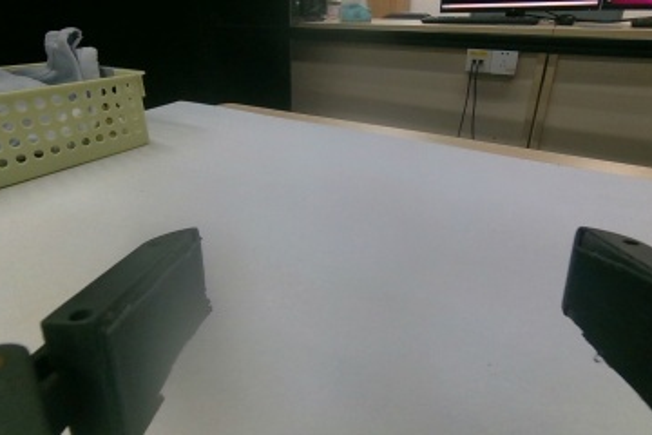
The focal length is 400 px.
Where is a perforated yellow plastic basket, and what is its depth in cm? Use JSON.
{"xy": [46, 129], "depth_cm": 37.6}
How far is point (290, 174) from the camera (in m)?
0.387
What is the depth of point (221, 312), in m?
0.219
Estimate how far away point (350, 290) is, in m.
0.234
